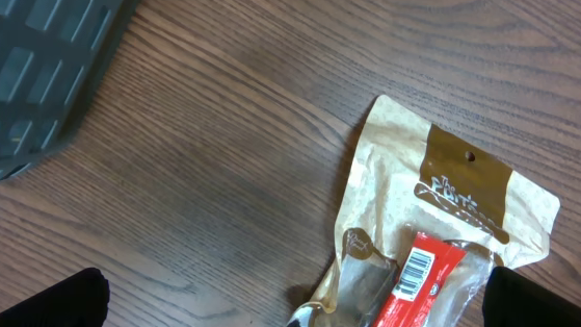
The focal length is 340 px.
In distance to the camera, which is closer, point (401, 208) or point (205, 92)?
point (401, 208)

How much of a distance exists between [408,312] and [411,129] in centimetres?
12.0

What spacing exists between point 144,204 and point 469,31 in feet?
0.868

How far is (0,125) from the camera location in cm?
15.7

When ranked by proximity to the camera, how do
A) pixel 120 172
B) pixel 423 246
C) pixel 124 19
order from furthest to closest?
pixel 120 172, pixel 124 19, pixel 423 246

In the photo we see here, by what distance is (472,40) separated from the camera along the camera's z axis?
0.782 ft

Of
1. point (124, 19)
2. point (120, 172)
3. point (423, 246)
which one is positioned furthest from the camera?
point (120, 172)

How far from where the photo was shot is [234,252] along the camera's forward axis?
0.251 meters

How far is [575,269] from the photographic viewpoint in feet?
0.826

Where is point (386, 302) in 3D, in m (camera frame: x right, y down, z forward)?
(0.059, 0.086, 0.207)

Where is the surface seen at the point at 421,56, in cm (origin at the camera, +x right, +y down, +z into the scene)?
(9.2, -7.5, 23.9)

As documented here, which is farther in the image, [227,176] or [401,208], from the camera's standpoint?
[227,176]

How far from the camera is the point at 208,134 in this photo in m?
0.244

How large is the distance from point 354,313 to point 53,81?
0.233m

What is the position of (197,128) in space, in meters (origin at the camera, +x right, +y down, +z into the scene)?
(-0.067, -0.025, 0.244)

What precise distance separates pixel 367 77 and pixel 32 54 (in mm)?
194

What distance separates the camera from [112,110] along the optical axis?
24.3 cm

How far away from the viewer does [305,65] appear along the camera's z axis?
0.240 metres

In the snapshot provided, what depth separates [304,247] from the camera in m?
0.251

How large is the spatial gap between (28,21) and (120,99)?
104mm

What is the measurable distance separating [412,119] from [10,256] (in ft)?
1.041

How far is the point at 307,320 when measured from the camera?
0.769ft
